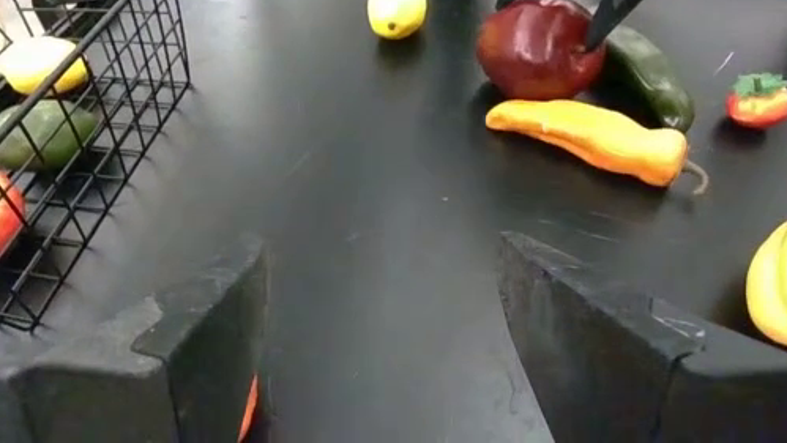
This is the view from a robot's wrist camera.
Q1. sideways move needed to align with the tiny tomato seen at <760, 101>, in cm?
A1. right: 26 cm

Q2. To center the gripper on the cucumber seen at <650, 74>, go left or right?
A2. right

Q3. Depth to the tiny tomato seen at <760, 101>, please. Measure in cm.
A3. around 32 cm

Q4. how far till the fingertips are even with the cucumber seen at <650, 74>
Measure in cm.
A4. around 25 cm

